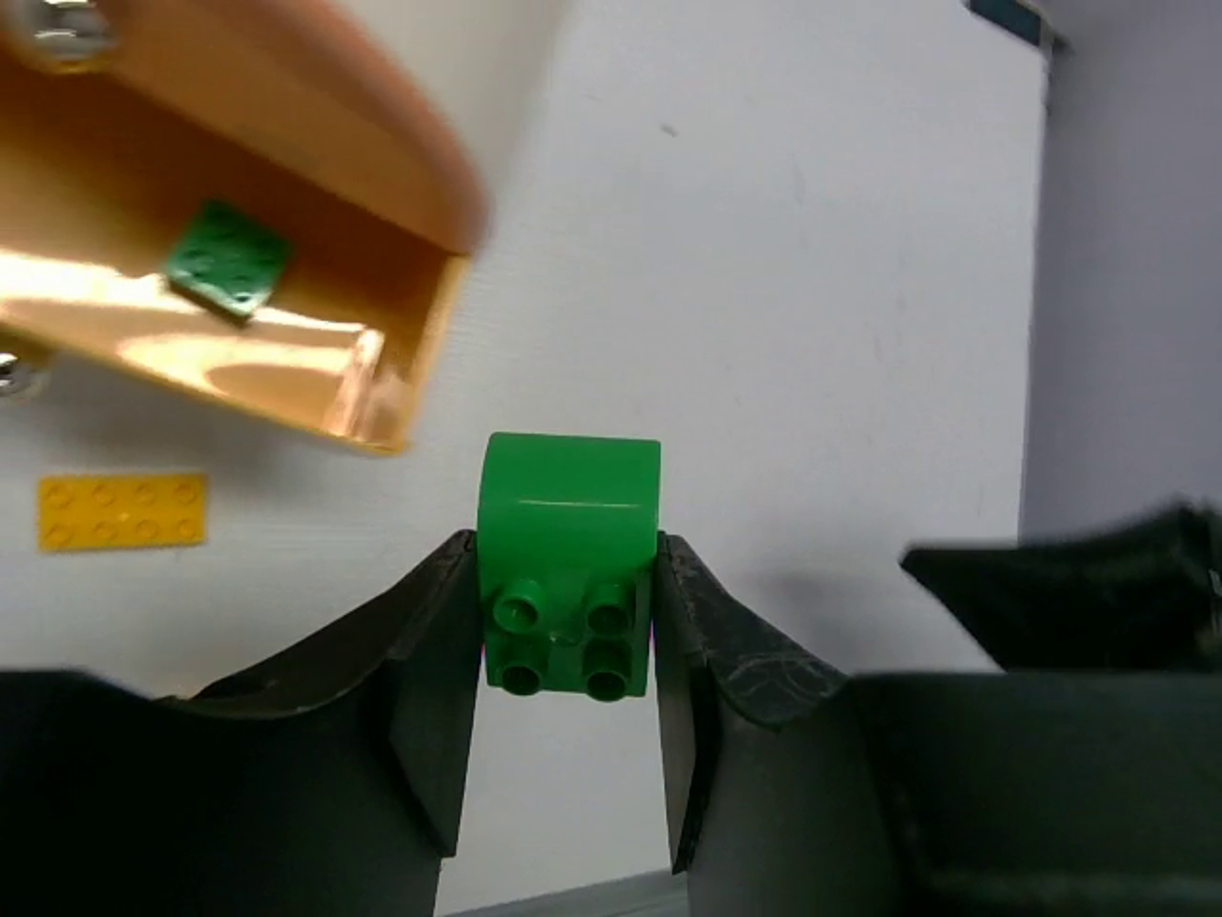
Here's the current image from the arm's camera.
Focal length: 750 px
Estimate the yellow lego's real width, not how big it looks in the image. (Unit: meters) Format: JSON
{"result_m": 0.032}

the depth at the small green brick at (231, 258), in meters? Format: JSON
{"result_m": 0.260}

